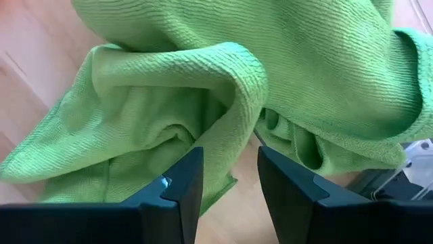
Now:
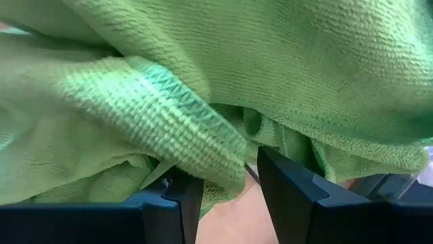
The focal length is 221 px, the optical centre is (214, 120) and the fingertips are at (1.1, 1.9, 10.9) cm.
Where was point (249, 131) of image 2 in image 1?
[269, 126]
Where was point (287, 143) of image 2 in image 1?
[296, 137]
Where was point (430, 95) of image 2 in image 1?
[395, 108]
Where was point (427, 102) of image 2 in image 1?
[394, 112]
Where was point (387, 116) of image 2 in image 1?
[368, 121]
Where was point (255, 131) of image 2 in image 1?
[273, 127]
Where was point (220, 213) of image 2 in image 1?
[240, 190]
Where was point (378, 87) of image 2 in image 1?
[360, 100]
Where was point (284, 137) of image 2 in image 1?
[294, 133]
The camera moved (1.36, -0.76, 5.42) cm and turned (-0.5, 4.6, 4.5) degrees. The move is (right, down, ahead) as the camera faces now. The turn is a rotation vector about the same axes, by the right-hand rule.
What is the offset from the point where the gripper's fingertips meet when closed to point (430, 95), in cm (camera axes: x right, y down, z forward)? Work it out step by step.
Same point in image 1: (395, 108)
Lens distortion: small
With the camera's turn undone = (395, 108) rotated by (0.5, -4.6, -4.5) degrees = (366, 94)
Parallax in x = 366 - 430 = -64 px
Pixels from centre = 366 - 214 = 152 px
Depth = (focal length * move right - pixels from centre * move ahead) / parallax = (221 * 1.36 - 152 * 5.42) / (-64) = (300.56 - 823.84) / (-64) = -523.28 / (-64) = 8.2 cm
Right of the camera = (x - centre x) * depth / focal length = (430 - 214) * 8.2 / 221 = 8.0 cm
Down from the camera = (y - centre y) * depth / focal length = (95 - 120) * 8.2 / 221 = -0.9 cm
Offset = (right, down, depth) - fingertips = (8.0, -0.9, 8.2) - (1.1, 1.9, 10.9) = (6.9, -2.8, -2.7) cm
Between the fingers? no
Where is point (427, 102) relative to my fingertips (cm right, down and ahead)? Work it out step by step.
Same point in image 1: (394, 112)
Lens distortion: small
With the camera's turn undone = (394, 112) rotated by (0.5, -4.6, -4.5) degrees = (365, 98)
Parallax in x = 365 - 427 = -62 px
Pixels from centre = 365 - 214 = 151 px
Depth = (focal length * move right - pixels from centre * move ahead) / parallax = (221 * 1.36 - 151 * 5.42) / (-62) = (300.56 - 818.42) / (-62) = -517.86 / (-62) = 8.4 cm
Right of the camera = (x - centre x) * depth / focal length = (427 - 214) * 8.4 / 221 = 8.1 cm
Down from the camera = (y - centre y) * depth / focal length = (102 - 120) * 8.4 / 221 = -0.7 cm
Offset = (right, down, depth) - fingertips = (8.1, -0.7, 8.4) - (1.1, 1.9, 10.9) = (7.0, -2.6, -2.5) cm
Between the fingers? no
